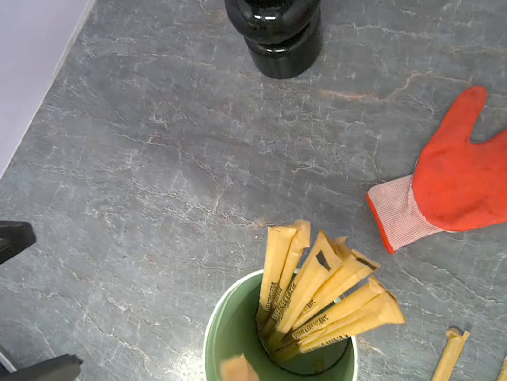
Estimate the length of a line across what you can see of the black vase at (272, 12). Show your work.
Actual span ≈ 9.3 cm
Edge pixels: (226, 12), (319, 12)
Span in pixels = 319 - 226 = 93 px
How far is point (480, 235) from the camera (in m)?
0.32
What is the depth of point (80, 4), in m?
0.51
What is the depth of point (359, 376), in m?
0.34
